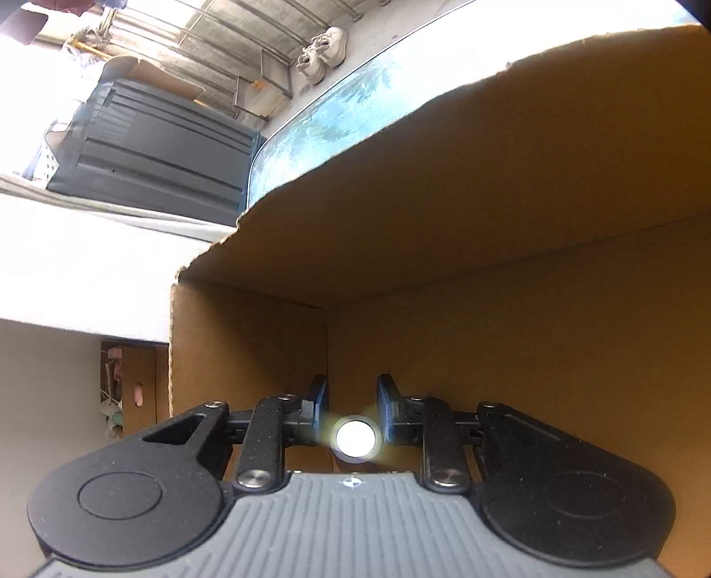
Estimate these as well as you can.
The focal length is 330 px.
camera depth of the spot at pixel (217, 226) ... 911mm
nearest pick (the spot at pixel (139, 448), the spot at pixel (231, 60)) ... the spot at pixel (139, 448)
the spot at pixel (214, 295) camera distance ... 144mm
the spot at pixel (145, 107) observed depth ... 727mm
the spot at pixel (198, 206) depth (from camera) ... 891mm
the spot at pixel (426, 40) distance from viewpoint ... 203mm
